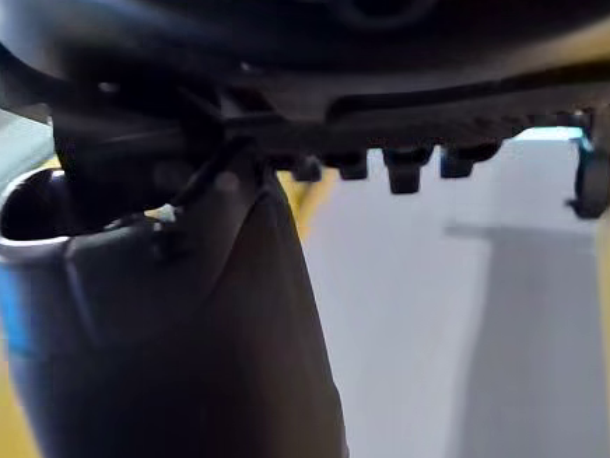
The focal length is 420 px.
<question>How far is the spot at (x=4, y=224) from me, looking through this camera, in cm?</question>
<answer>About 6.5 cm</answer>
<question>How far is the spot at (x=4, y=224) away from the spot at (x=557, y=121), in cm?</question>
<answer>About 9.3 cm</answer>
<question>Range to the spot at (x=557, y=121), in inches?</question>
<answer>About 2.9 in</answer>
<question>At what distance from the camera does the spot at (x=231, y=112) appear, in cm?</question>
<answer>About 6.7 cm</answer>
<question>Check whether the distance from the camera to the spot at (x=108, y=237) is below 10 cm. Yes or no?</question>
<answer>Yes</answer>
